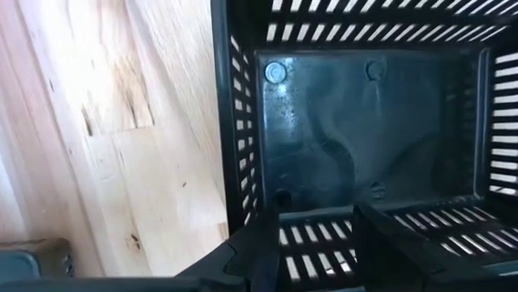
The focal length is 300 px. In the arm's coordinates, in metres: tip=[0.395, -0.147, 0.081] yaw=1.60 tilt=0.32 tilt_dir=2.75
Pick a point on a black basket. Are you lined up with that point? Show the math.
Black basket: pixel (375, 128)
Spot straight below the gripper: (285, 185)
Gap right in the image ≈ 0.060 m
Gap up in the image ≈ 0.037 m
Image right, in the arm's axes = (cos(yaw), sin(yaw)) = (cos(1.60), sin(1.60)) = (-0.029, 1.000)
Image up, in the arm's axes = (-sin(yaw), cos(yaw)) = (-1.000, -0.029)
Move = gap right · image right + gap up · image up = 0.060 · (-0.029, 1.000) + 0.037 · (-1.000, -0.029) = (-0.039, 0.059) m
Target = tip + move = (0.395, -0.147) + (-0.039, 0.059) = (0.356, -0.088) m
Distance to move = √((-0.039)² + 0.059²) = 0.071 m
Lined up (within 0.02 m)? 0.071 ≥ 0.02, so no
